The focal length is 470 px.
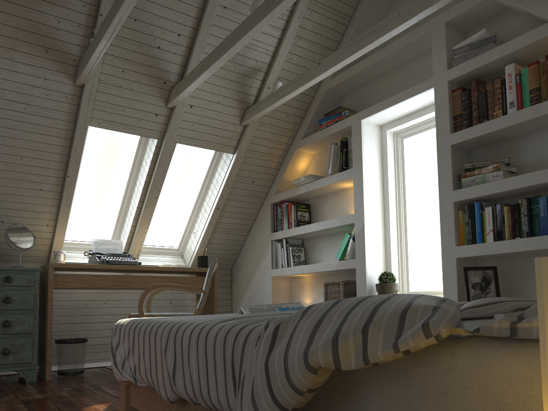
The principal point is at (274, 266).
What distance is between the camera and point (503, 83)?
251 cm

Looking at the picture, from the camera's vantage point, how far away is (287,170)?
404 centimetres

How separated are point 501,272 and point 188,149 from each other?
100.0 inches

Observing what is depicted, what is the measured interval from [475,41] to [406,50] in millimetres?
558

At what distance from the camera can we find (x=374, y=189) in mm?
3334

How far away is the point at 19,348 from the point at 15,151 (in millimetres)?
1282

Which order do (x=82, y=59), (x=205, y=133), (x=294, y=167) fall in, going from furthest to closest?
(x=294, y=167) > (x=205, y=133) > (x=82, y=59)

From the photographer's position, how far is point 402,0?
3297mm

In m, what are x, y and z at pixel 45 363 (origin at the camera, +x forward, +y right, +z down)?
(3.24, -1.57, 0.66)

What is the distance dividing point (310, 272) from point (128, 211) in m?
1.60

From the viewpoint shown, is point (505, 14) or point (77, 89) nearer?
point (505, 14)

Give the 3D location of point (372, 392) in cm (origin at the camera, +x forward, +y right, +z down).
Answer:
(73, 15, 19)

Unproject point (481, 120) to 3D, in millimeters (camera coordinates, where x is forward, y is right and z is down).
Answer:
(2594, 1146, -808)

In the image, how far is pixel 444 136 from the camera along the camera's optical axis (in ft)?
9.02

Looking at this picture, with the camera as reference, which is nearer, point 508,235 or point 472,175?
point 508,235

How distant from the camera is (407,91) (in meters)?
2.98

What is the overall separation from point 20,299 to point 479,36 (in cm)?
320

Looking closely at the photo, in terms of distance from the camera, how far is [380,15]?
3.41 m

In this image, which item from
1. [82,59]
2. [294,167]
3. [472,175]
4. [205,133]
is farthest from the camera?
[294,167]

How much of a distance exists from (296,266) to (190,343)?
108 inches

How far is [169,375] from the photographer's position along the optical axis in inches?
47.9

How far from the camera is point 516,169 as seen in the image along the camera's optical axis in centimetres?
260

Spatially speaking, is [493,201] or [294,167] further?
[294,167]
